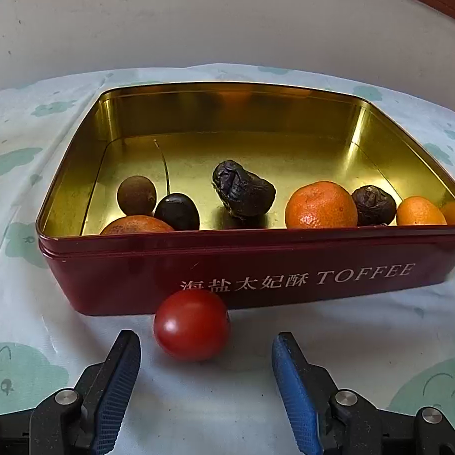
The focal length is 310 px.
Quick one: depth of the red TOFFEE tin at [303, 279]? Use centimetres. 13.3 cm
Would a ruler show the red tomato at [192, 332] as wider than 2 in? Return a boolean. false
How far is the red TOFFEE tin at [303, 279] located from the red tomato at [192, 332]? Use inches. 2.2 in
